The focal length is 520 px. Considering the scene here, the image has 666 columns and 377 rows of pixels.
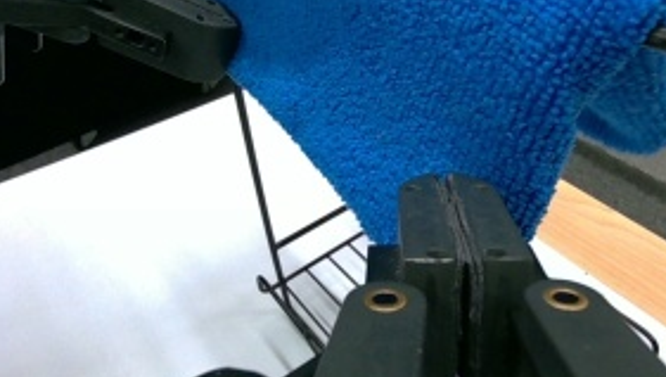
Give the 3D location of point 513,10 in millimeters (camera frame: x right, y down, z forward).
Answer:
(43, -42, 117)

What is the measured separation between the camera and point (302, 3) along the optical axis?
0.542 ft

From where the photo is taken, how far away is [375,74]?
0.152m

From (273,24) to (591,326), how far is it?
148mm

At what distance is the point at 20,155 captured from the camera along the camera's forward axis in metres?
1.434

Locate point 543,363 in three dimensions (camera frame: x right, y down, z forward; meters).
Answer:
(0.025, 0.021, 0.060)

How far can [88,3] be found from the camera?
0.175m

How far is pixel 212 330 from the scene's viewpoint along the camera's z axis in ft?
1.194

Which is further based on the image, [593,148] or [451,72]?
[593,148]

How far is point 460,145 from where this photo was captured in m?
0.135

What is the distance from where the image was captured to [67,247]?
1.434ft

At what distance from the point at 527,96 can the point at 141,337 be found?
0.327 metres

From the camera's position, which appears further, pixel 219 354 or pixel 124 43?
pixel 219 354

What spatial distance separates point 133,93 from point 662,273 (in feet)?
4.796

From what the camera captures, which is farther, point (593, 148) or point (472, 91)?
point (593, 148)

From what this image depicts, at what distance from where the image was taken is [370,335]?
61 mm

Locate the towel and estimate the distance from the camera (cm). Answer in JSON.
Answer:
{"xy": [418, 53], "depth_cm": 13.9}

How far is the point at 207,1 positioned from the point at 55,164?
40.0 cm
